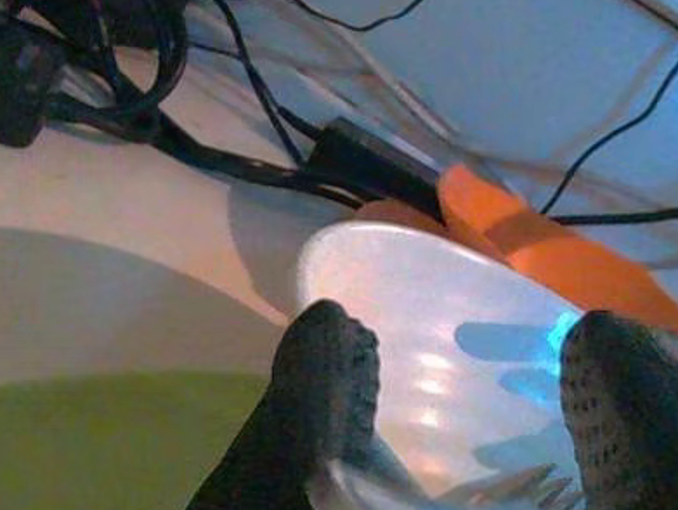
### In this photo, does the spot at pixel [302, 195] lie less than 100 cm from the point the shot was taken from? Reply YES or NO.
YES

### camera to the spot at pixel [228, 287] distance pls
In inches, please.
11 in

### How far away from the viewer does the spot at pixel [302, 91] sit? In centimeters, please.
52 cm

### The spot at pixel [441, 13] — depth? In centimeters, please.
49 cm

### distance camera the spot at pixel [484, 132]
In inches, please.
19 in

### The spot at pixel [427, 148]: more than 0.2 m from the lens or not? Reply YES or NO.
YES

